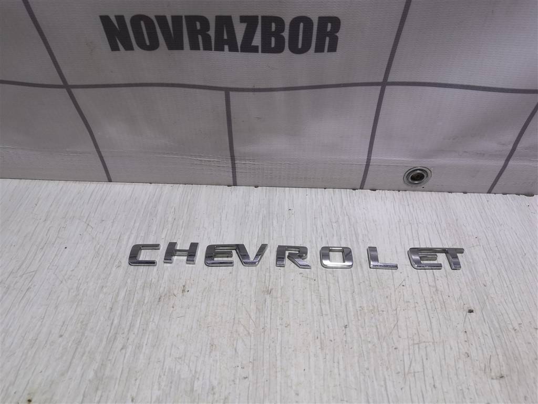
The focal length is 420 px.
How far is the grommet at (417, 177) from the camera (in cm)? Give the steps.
Edges: (403, 176), (430, 176)
Actual size ≈ 2.4 cm
Apparent size = 430 - 403 = 27 px
Distance = focal length × actual size / apparent size = 420 × 2.4 / 27 = 37.3 cm
